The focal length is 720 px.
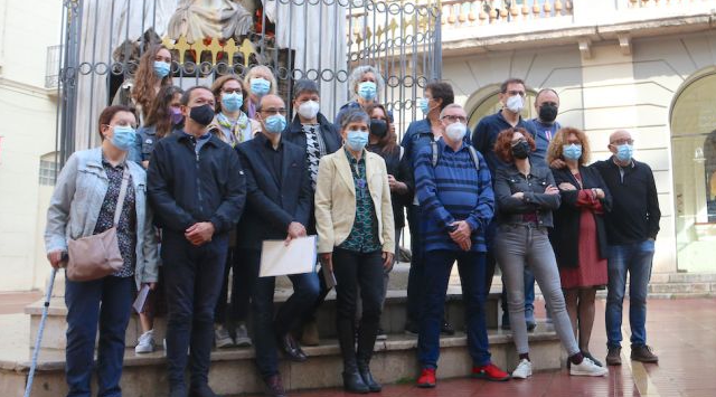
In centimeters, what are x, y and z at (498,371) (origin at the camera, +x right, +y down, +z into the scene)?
(107, 132, 548)

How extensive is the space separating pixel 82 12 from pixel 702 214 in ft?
49.5

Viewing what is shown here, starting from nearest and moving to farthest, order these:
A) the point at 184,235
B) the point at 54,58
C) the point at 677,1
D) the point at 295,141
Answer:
1. the point at 184,235
2. the point at 295,141
3. the point at 677,1
4. the point at 54,58

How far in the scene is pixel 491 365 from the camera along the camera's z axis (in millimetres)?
5538

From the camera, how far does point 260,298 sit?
16.1 feet

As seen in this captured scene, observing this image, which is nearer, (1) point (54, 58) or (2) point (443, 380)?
(2) point (443, 380)

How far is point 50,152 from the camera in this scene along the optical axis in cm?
2301

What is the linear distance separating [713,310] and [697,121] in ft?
25.1

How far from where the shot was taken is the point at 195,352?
466 centimetres

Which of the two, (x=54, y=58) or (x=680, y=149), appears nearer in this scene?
(x=680, y=149)

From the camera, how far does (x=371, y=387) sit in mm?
5094

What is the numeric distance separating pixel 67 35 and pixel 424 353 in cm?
512

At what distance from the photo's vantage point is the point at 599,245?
19.7ft

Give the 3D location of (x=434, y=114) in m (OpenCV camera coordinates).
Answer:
(0.64, -0.69, 5.99)

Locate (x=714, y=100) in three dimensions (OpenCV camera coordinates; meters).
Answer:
(8.72, -2.41, 17.49)

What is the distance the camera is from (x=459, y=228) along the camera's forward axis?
5.16m

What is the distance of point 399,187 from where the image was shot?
5.75 m

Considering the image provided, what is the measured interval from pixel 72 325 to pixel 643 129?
15259 millimetres

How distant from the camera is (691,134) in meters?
17.6

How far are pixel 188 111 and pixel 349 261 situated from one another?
148 centimetres

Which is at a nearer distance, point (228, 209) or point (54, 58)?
point (228, 209)

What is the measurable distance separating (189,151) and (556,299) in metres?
2.97

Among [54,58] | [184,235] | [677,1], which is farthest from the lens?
[54,58]
